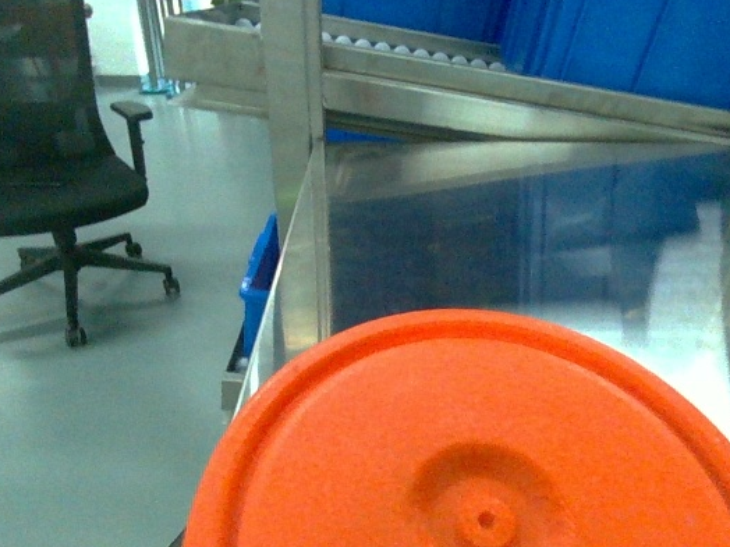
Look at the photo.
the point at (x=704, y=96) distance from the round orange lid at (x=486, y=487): 0.860 metres
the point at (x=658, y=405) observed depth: 0.078 metres
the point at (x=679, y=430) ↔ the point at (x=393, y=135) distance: 0.683 metres
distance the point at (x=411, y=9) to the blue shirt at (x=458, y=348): Not in view
